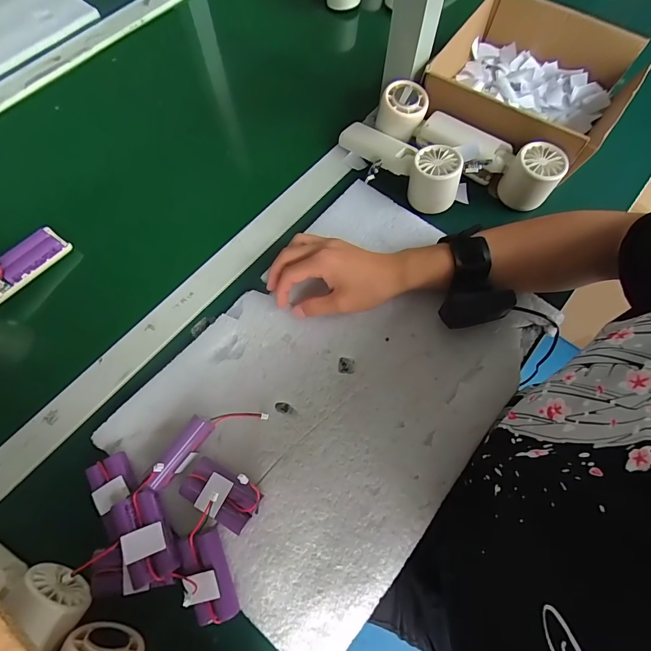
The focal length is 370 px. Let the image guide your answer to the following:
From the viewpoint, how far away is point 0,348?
424mm

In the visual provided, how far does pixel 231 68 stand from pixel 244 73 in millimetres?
28

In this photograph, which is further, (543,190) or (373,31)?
(373,31)

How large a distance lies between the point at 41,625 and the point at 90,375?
20.3 cm

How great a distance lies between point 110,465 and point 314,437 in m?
0.181

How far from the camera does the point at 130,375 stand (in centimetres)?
37.8

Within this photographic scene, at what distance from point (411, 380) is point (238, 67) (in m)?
0.701

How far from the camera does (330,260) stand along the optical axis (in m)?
0.351

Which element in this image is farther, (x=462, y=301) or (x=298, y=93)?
(x=298, y=93)

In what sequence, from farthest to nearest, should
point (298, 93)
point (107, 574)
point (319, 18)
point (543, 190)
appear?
point (298, 93)
point (319, 18)
point (543, 190)
point (107, 574)

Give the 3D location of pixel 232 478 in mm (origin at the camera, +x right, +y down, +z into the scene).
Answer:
(-81, 134, 321)

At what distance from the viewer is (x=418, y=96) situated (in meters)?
0.450

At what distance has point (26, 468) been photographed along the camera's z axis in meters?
0.347

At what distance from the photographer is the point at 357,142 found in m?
0.465

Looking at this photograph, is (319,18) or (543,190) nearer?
(543,190)

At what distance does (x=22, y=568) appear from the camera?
1.002ft

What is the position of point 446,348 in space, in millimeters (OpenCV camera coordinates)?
(124, 23, 379)

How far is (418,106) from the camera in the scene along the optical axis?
437 millimetres

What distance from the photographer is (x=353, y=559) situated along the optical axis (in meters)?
0.313

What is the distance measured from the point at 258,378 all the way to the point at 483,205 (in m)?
0.335

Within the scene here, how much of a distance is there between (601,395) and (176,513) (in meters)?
0.353

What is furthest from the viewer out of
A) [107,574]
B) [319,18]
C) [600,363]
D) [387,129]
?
[319,18]

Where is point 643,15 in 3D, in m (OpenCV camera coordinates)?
(0.635, -0.619, 0.736)
